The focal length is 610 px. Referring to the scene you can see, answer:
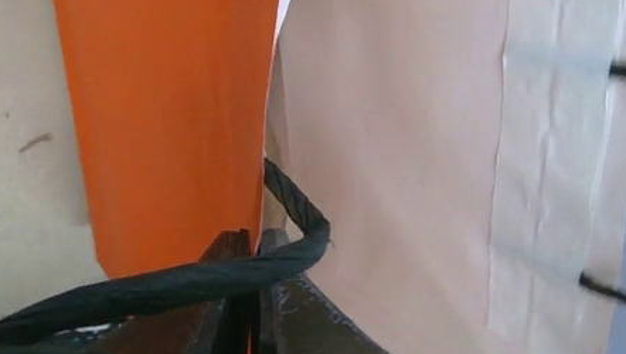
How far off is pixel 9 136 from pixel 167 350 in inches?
12.64

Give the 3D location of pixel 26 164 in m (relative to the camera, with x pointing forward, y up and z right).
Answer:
(0.363, 0.007, -0.175)

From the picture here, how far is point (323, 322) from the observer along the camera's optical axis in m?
0.090

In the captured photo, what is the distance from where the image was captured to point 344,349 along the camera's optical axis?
8.1 centimetres

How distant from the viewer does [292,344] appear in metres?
0.081

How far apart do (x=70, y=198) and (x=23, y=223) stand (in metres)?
0.032

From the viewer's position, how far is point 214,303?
0.320ft

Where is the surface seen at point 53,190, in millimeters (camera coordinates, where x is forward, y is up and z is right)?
(380, -9, -165)

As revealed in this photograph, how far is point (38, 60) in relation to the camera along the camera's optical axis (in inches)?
13.42

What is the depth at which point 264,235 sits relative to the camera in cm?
13.9

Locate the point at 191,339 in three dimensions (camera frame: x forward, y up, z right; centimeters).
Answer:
(8.3, -2.2, -1.6)

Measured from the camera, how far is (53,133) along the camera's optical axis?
1.196 feet

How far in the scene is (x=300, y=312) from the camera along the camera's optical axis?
0.094m

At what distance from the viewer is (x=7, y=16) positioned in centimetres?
32.2
